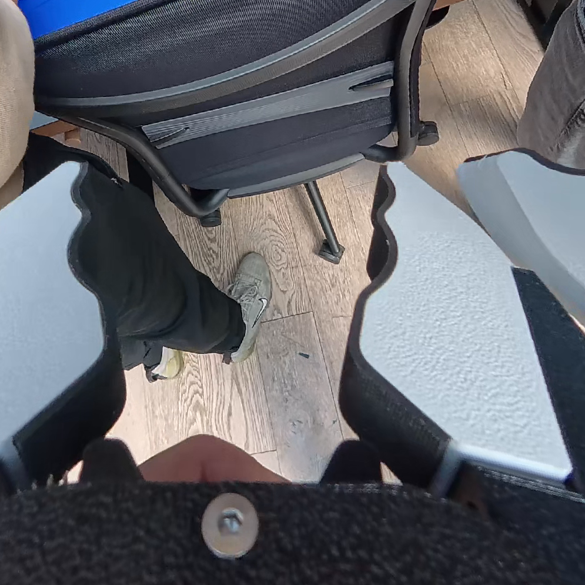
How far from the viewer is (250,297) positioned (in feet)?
3.999

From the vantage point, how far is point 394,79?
27.39 inches

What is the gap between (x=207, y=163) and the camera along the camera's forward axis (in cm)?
83.8

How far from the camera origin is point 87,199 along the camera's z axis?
0.446 meters

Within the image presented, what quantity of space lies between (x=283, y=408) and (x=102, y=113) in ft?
3.147

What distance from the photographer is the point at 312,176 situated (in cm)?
94.1

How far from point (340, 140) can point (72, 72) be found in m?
0.540

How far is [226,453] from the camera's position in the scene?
0.341 ft

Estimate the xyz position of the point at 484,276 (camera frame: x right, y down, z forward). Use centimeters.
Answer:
(3.4, -0.4, 9.2)

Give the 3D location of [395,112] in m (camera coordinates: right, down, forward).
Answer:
(0.179, -0.318, 0.804)

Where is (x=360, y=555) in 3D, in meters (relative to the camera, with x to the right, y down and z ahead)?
(0.006, 0.025, 0.054)

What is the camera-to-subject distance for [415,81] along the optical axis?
70.2cm

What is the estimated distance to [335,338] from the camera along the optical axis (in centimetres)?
125.4

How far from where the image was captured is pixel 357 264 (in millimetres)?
1263
